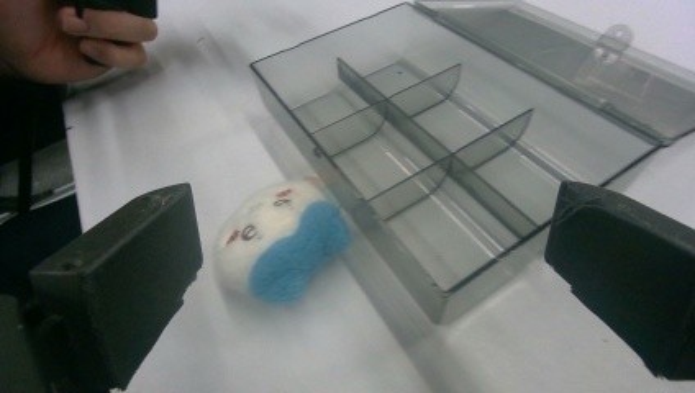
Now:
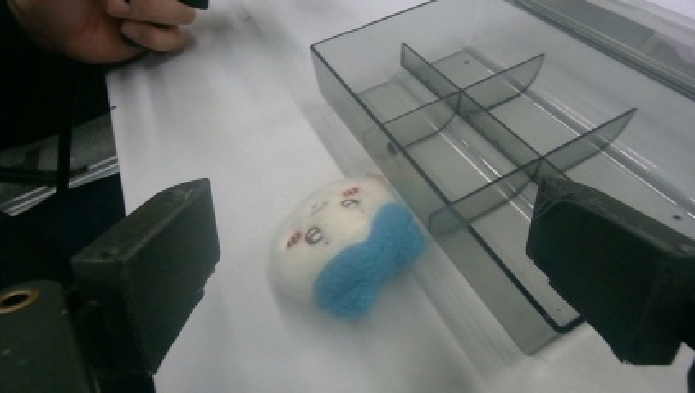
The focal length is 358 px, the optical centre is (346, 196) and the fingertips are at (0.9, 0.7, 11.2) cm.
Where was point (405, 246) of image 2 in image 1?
[331, 237]
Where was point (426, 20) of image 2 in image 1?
[361, 37]
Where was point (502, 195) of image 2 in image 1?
[423, 190]
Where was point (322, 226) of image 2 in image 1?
[256, 224]
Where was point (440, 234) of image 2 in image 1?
[363, 226]
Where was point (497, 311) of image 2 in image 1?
[413, 289]
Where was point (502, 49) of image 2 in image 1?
[430, 60]
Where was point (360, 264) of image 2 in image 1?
[287, 254]
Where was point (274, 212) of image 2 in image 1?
[222, 216]
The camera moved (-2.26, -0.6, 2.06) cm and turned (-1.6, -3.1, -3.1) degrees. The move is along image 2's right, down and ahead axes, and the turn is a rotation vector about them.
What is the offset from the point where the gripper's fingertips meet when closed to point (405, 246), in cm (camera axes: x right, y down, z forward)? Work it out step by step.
Same point in image 1: (331, 237)
Lens distortion: small
Corrected for the turn = (331, 237) rotated by (1.6, 3.1, 3.1) degrees = (348, 227)
Parallax in x = 348 - 405 = -57 px
Pixels from centre = 348 - 346 = 2 px
Depth = (focal length * move right - pixels from centre * move ahead) / parallax = (358 * (-2.26) - 2 * 2.06) / (-57) = (-809.08 - 4.12) / (-57) = -813.2 / (-57) = 14.3 cm
Right of the camera = (x - centre x) * depth / focal length = (405 - 346) * 14.3 / 358 = 2.4 cm
Down from the camera = (y - centre y) * depth / focal length = (246 - 196) * 14.3 / 358 = 2.0 cm
Offset = (right, down, depth) - fingertips = (2.4, 2.0, 14.3) - (0.9, 0.7, 11.2) = (1.5, 1.3, 3.1) cm
Would closing now pinch that exact spot? no
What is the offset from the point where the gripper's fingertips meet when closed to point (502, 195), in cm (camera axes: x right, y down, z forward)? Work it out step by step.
Same point in image 1: (423, 190)
Lens distortion: small
Corrected for the turn = (423, 190) rotated by (1.6, 3.1, 3.1) degrees = (444, 185)
Parallax in x = 444 - 502 = -58 px
Pixels from centre = 444 - 346 = 98 px
Depth = (focal length * move right - pixels from centre * move ahead) / parallax = (358 * (-2.26) - 98 * 2.06) / (-58) = (-809.08 - 201.88) / (-58) = -1010.96 / (-58) = 17.4 cm
Right of the camera = (x - centre x) * depth / focal length = (502 - 346) * 17.4 / 358 = 7.6 cm
Down from the camera = (y - centre y) * depth / focal length = (195 - 196) * 17.4 / 358 = 0.0 cm
Offset = (right, down, depth) - fingertips = (7.6, 0.0, 17.4) - (0.9, 0.7, 11.2) = (6.7, -0.7, 6.2) cm
Would closing now pinch that exact spot? no
